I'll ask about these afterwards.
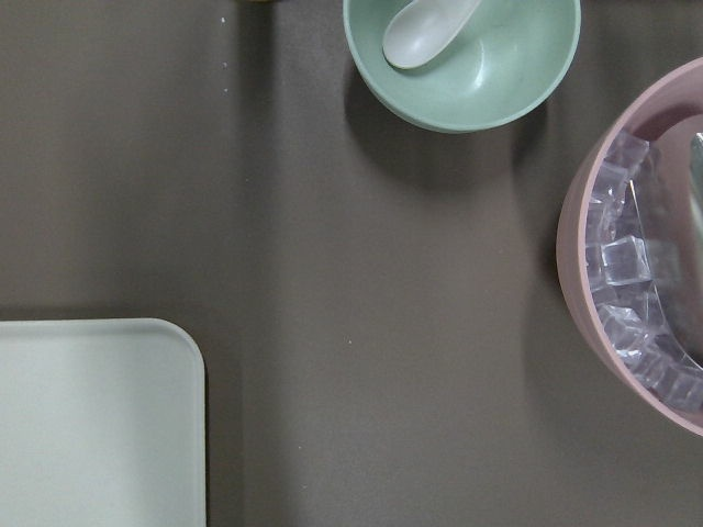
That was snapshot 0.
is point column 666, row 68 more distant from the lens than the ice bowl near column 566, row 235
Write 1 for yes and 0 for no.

1

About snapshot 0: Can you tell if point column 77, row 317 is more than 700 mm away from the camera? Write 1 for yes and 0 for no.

0

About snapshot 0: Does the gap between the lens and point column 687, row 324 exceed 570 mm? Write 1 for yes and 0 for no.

0

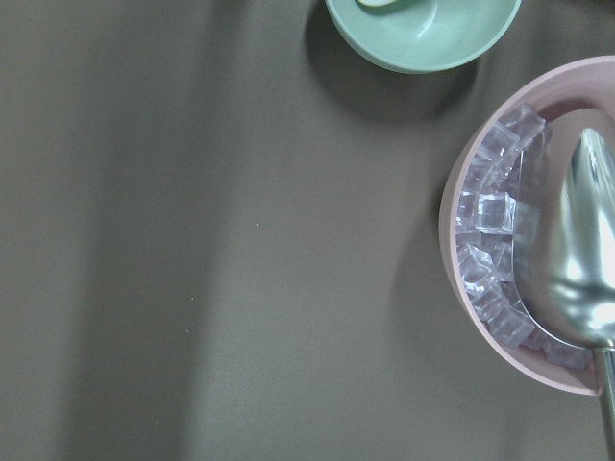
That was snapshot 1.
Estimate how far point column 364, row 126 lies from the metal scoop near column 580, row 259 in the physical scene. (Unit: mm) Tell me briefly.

Looks like 173 mm.

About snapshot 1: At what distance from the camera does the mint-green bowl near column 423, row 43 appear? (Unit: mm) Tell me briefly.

Depth: 334 mm.

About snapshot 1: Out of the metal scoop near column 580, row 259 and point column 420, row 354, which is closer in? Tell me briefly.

The metal scoop near column 580, row 259, I think.

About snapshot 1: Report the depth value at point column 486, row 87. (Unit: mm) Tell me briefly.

346 mm or so.

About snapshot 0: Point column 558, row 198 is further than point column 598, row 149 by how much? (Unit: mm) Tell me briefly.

I'd say 95 mm.

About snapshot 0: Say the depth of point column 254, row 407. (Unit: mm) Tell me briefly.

330 mm from the camera.

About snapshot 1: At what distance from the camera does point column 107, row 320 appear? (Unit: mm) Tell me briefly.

Somewhere near 337 mm.

